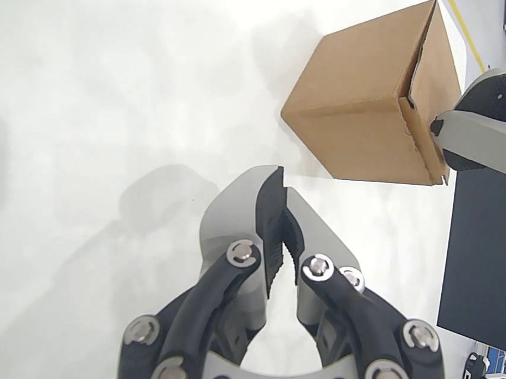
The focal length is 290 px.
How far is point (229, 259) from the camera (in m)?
0.078
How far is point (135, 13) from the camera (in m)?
0.120
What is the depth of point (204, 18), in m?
0.144
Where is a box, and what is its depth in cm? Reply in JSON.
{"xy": [364, 103], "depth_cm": 14.9}
